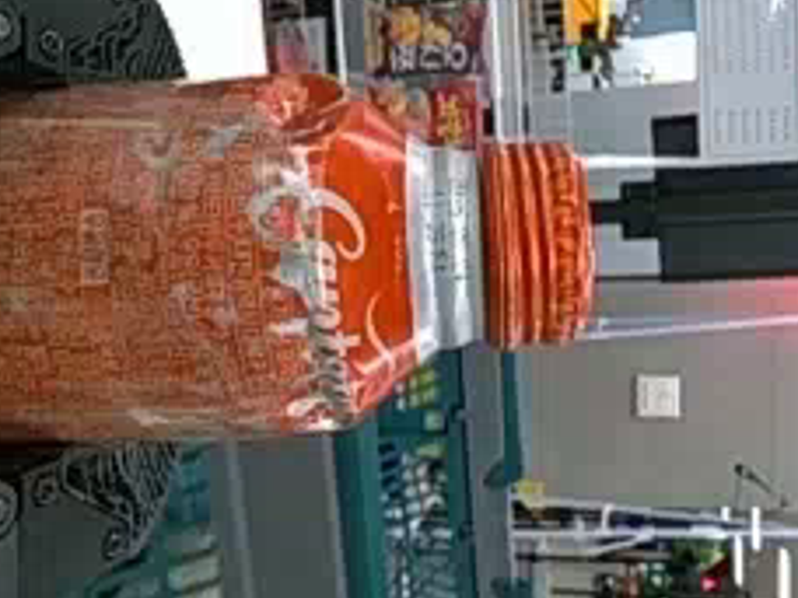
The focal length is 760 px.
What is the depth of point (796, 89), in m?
1.392
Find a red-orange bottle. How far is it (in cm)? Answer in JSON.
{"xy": [194, 260], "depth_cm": 11.5}
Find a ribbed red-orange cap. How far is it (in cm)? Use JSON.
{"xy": [537, 246], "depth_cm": 13.0}
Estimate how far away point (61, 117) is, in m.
0.127
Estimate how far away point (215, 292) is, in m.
0.114
